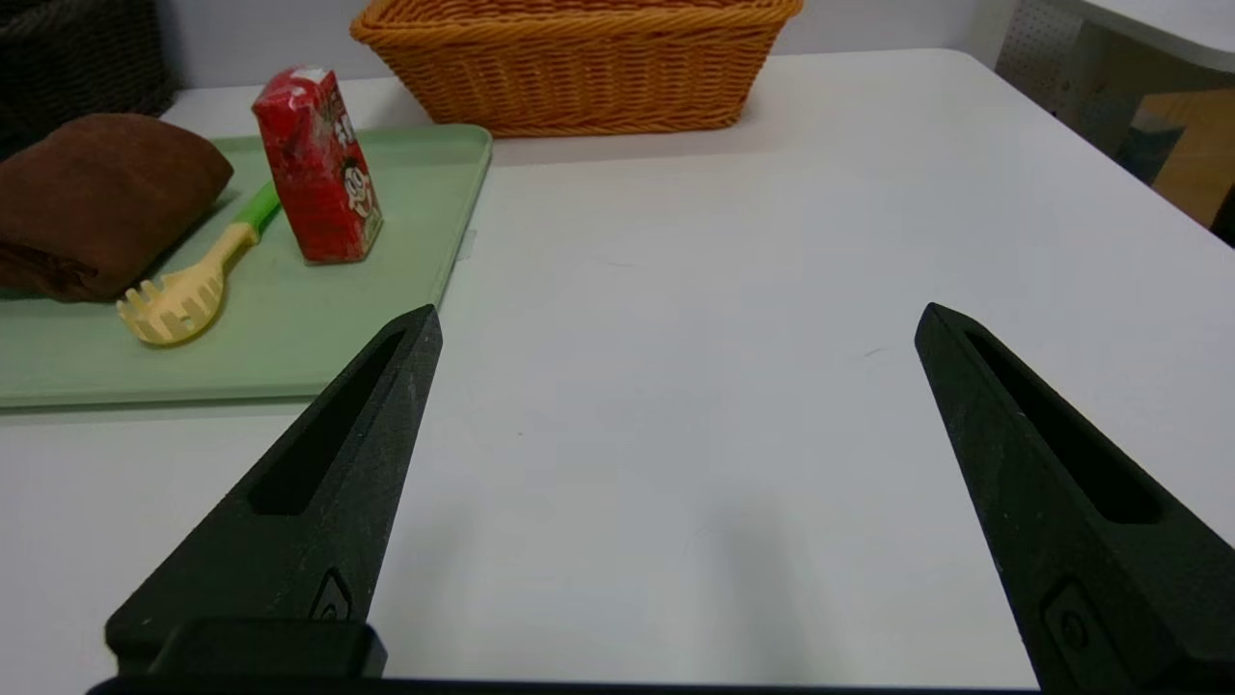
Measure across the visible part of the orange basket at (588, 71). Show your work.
Physical size ~ 24.6 cm
Edges: (391, 69), (760, 69)
Size in the image = 760 - 391 = 369 px
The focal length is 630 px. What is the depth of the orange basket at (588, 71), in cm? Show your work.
Depth = focal length * physical size / size in the image = 630 * 24.6 / 369 = 42.0 cm
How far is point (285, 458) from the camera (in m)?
0.080
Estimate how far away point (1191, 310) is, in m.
0.282
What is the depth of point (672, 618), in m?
0.190
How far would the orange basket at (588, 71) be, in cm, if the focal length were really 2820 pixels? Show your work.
Depth = focal length * physical size / size in the image = 2820 * 24.6 / 369 = 188.0 cm
